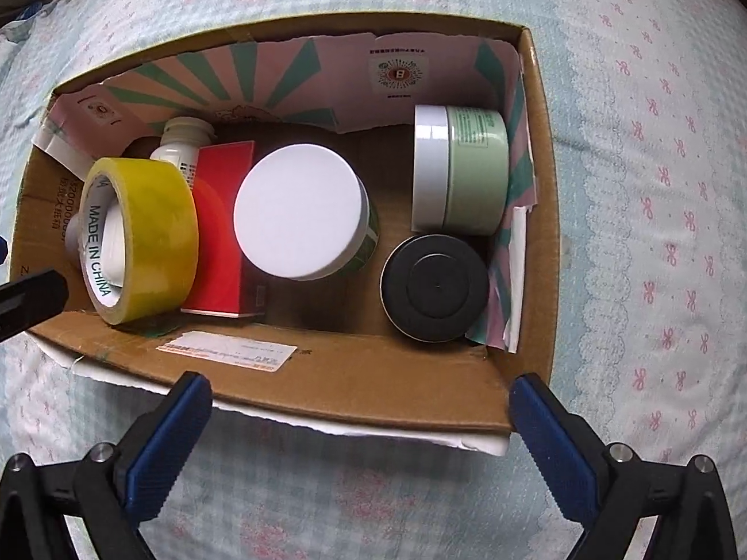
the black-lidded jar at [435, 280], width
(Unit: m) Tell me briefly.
About 0.052 m across.

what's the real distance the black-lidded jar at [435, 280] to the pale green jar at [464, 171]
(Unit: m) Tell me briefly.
I get 0.052 m.

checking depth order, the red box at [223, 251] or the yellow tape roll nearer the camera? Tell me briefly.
Pretty sure it's the yellow tape roll.

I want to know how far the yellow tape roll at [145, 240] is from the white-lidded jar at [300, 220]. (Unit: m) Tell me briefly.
approx 0.078 m

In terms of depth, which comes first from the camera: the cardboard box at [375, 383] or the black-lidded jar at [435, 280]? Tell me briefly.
Should be the cardboard box.

